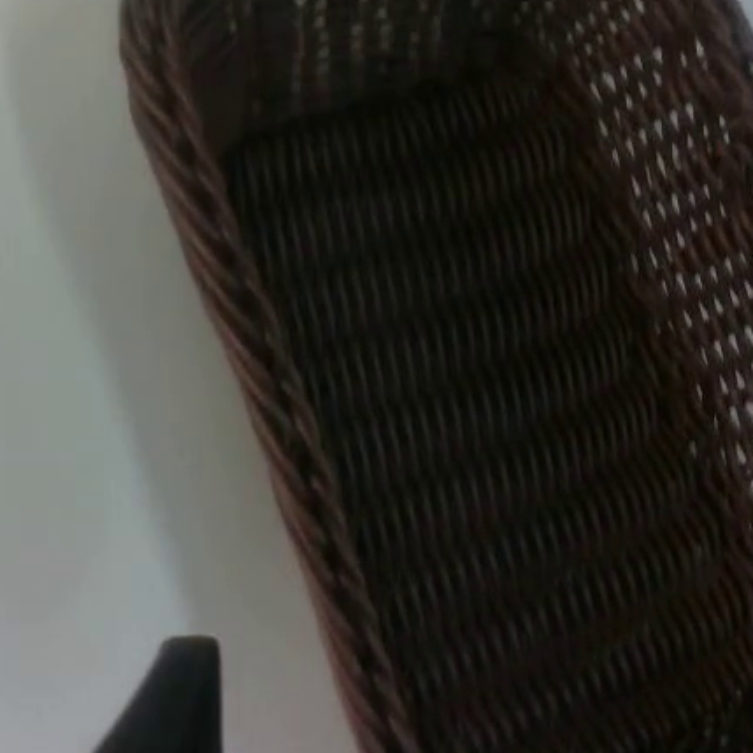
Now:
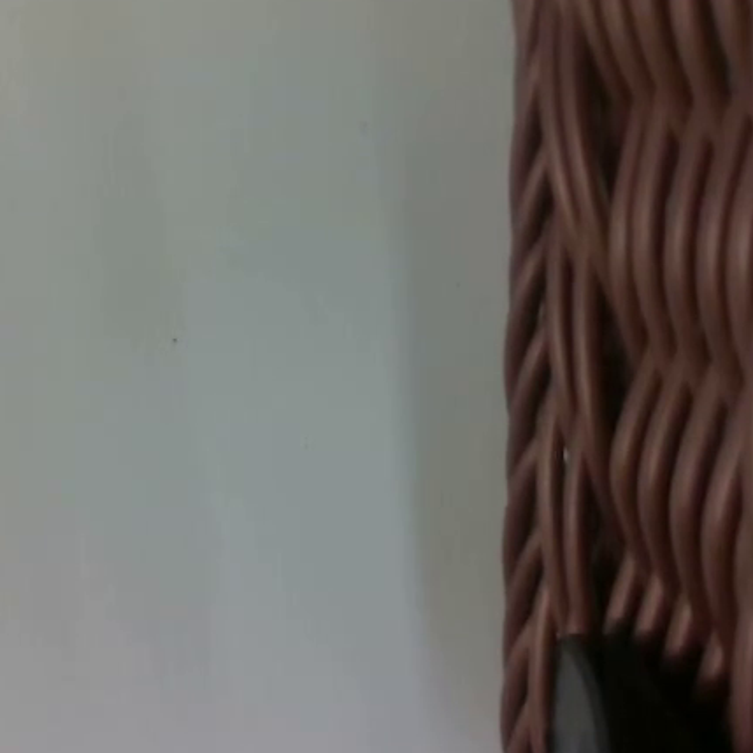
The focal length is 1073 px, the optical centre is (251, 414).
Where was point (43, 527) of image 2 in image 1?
[251, 680]
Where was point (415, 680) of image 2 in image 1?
out of view
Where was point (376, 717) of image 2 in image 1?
out of view
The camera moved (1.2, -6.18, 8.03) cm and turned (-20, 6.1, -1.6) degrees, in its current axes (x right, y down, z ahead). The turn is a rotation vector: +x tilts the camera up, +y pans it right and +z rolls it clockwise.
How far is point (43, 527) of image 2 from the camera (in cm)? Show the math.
In image 1: (251, 680)
Lens distortion: small
With the camera's turn undone = (251, 680) rotated by (20, -6.1, 1.6) degrees = (134, 298)
Disparity in y = 298 - 527 = -229 px
Pixels from centre = 298 - 414 = -116 px
Depth = (focal length × move down - pixels from centre × move ahead) / disparity = (1073 × (-6.18) - (-116) × 8.03) / (-229) = (-6631.14 - (-931.48)) / (-229) = -5699.66 / (-229) = 24.9 cm
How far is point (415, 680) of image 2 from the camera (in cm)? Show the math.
In image 1: out of view, so can't triangulate
Depth ≈ 29.4 cm
